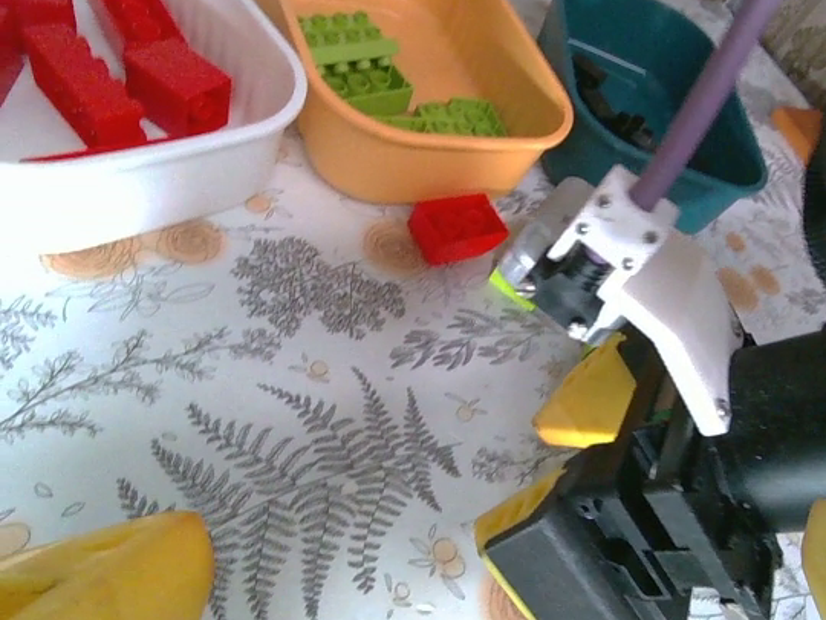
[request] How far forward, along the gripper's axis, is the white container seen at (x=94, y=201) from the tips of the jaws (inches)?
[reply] 6.3
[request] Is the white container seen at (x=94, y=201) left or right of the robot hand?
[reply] left
